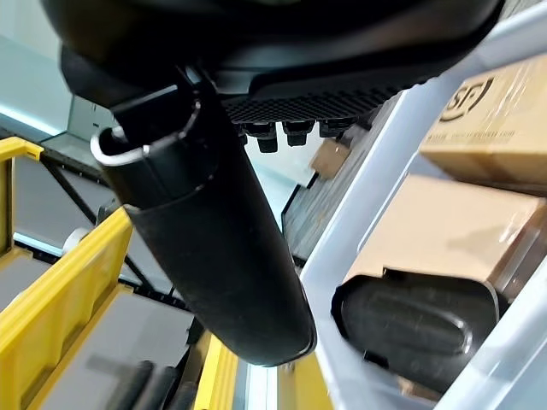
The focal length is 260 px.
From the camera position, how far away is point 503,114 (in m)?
0.27

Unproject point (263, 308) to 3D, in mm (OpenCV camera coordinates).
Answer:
(-2, 26, 70)

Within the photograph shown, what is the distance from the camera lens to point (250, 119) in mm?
72

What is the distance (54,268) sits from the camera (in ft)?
1.84

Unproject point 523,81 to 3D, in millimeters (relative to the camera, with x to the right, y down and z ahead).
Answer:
(257, -133, 260)

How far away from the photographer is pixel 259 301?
0.226ft

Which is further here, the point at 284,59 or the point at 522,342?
the point at 522,342

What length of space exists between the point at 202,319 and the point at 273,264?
2.5 cm

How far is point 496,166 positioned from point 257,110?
332 mm

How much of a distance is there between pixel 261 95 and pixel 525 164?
31.9 cm

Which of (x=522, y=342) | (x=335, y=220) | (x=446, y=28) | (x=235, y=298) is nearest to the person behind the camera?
(x=446, y=28)

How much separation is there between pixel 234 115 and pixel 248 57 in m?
0.02

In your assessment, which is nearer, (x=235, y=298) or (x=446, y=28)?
(x=446, y=28)

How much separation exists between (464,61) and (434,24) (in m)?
0.43

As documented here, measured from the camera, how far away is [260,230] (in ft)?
0.20

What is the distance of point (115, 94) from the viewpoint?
0.151 ft

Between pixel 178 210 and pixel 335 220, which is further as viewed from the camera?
pixel 335 220

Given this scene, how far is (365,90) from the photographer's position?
5.6cm

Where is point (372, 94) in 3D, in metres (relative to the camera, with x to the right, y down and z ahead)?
(0.022, -0.026, 0.058)

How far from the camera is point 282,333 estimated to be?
7.7cm

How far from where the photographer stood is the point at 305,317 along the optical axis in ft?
0.27

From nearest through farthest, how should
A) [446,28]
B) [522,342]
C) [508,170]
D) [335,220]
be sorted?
[446,28], [522,342], [508,170], [335,220]

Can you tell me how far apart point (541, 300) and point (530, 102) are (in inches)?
8.05
